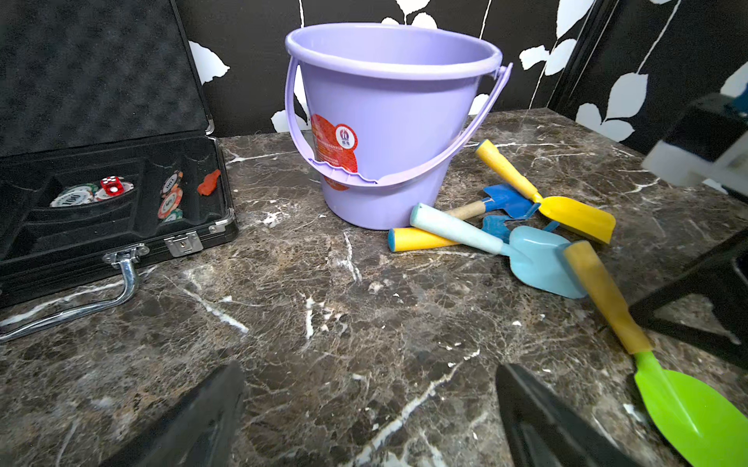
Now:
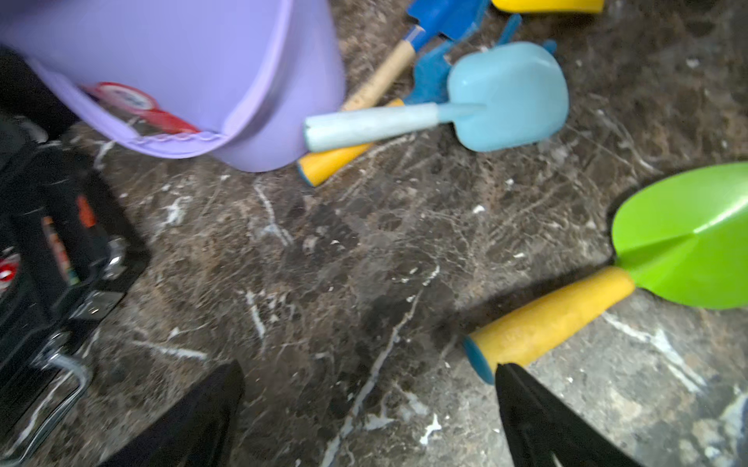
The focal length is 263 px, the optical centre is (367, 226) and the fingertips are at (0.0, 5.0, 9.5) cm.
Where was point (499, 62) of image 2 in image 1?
[546, 239]
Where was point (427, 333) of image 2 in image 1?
[461, 399]
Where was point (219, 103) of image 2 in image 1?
[384, 167]
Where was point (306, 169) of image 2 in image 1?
[396, 236]
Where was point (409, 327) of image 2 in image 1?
[445, 387]
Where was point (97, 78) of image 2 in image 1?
[340, 120]
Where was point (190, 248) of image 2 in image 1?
[273, 246]
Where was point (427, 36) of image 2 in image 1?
[494, 207]
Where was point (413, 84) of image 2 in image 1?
[482, 226]
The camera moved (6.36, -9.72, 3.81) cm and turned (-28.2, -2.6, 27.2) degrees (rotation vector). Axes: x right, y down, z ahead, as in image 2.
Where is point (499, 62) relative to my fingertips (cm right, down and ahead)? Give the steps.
Match in image 1: (546, 239)
Lens distortion: small, but non-square pixels can throw off triangulation
Depth by eye: about 20.4 cm
Right of the camera: about 10.3 cm
Down from the camera: about -12.0 cm
Offset = (right, down, depth) - fingertips = (10.3, -12.0, 20.4) - (0.0, 5.0, 9.5) = (10.3, -17.0, 10.9) cm
Between the fingers? no
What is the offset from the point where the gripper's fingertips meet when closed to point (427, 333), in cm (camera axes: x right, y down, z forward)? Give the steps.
Match in image 1: (461, 399)
Lens distortion: small
With the camera's turn undone = (461, 399) rotated by (28.2, 2.6, -27.2) degrees = (495, 201)
Disparity in y = 201 - 333 = -132 px
Pixels from centre = 201 - 226 = -25 px
Depth = (focal length * move down - pixels from centre * move ahead) / disparity = (263 * (-9.72) - (-25) * 3.81) / (-132) = (-2556.36 - (-95.25)) / (-132) = -2461.11 / (-132) = 18.6 cm
Right of the camera: about 4.2 cm
Down from the camera: about 7.1 cm
Offset = (right, down, depth) - fingertips = (4.2, 7.1, 18.6) - (0.0, 5.0, 9.5) = (4.2, 2.1, 9.1) cm
Between the fingers? no
